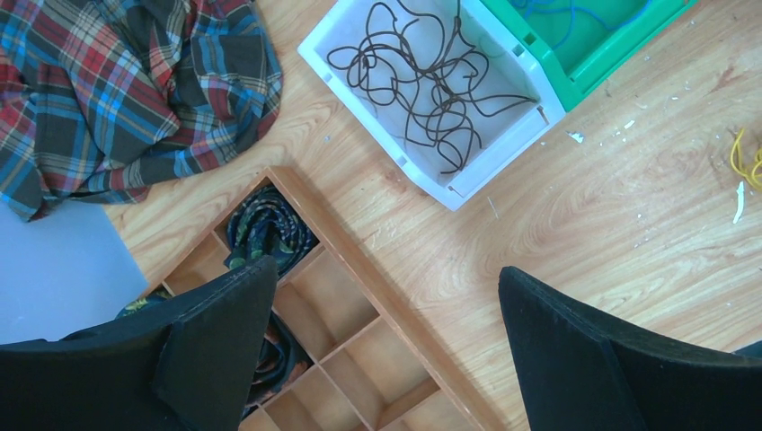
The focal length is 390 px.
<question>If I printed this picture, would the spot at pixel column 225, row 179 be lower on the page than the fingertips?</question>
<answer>no</answer>
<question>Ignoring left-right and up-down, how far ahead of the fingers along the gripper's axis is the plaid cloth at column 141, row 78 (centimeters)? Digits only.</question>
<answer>26</answer>
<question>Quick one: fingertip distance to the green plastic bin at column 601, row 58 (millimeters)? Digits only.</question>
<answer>250</answer>
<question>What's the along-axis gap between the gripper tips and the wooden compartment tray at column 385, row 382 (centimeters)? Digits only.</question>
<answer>5</answer>
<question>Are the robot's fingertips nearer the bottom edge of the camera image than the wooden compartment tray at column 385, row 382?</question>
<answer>no</answer>
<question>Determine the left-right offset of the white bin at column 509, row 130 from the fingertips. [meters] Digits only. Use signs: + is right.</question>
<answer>0.09</answer>
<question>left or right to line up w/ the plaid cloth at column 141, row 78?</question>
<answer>left</answer>
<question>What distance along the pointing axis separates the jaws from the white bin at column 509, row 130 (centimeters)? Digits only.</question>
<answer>17</answer>
